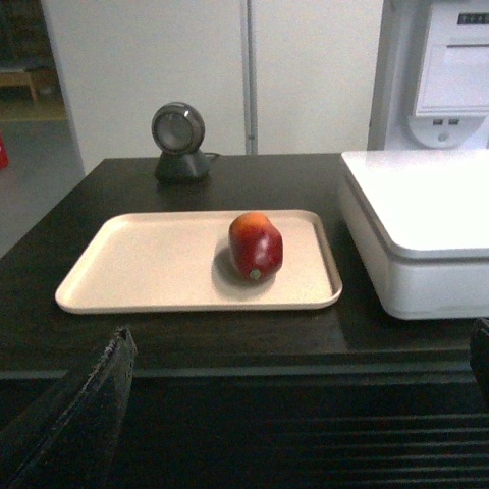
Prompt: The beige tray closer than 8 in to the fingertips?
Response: nope

